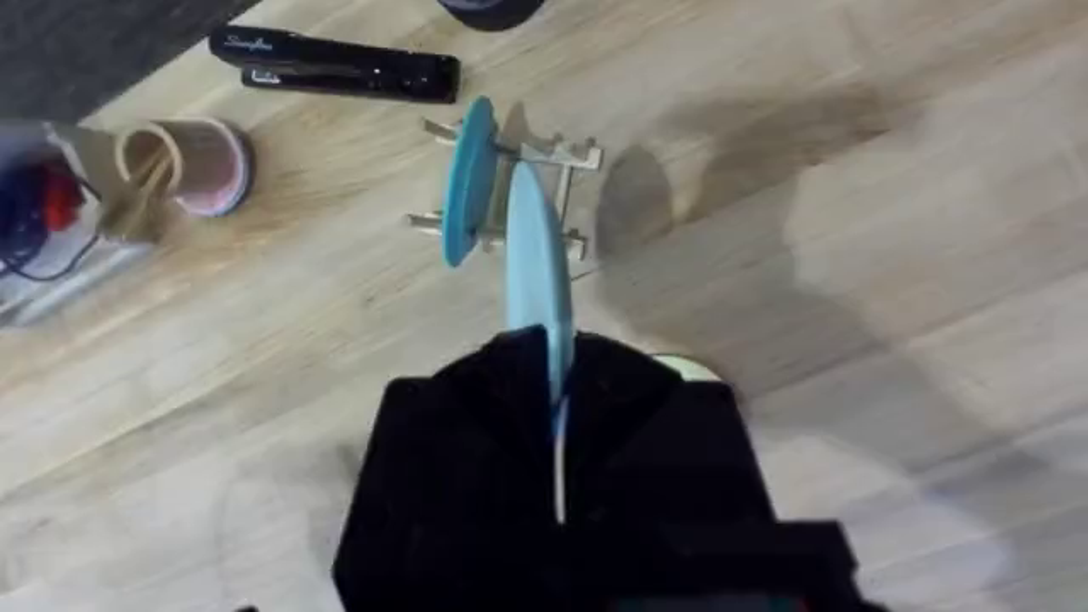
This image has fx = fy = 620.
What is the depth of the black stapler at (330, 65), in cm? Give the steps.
Actual size ≈ 18.1 cm
Opposite edges: (211, 52), (458, 80)
Apparent size = √((458 − 211)² + (80 − 52)²) = 249 px
Depth = focal length × actual size ÷ apparent size = 620 × 18.1 ÷ 249 = 45.1 cm
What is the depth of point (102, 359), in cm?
57.6
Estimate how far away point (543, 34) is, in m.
0.460
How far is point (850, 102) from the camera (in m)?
0.420
